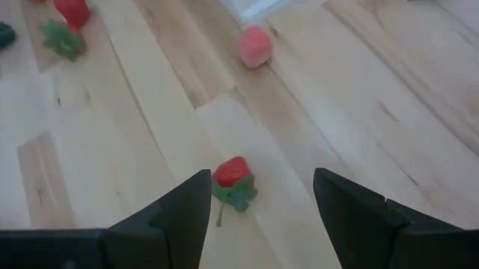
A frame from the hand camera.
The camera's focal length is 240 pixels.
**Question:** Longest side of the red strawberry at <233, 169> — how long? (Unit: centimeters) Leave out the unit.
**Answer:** 2.4

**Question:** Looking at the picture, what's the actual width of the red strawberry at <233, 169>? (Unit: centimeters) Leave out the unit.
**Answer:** 1.6

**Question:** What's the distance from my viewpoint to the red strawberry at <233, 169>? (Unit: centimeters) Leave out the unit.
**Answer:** 16.7

